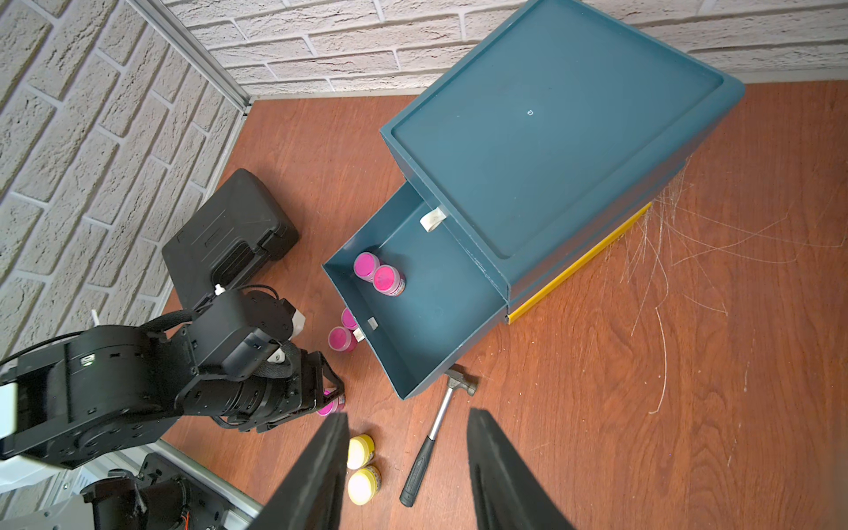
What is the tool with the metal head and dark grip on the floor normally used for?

Driving in nails

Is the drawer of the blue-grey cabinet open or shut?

The drawer is open.

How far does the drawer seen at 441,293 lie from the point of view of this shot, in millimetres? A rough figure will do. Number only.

393

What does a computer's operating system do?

It manages the computer's hardware and lets other programs run.

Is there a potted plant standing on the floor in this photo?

No, there is no potted plant in the photo.

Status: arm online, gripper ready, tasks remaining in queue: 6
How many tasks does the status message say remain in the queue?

6 tasks

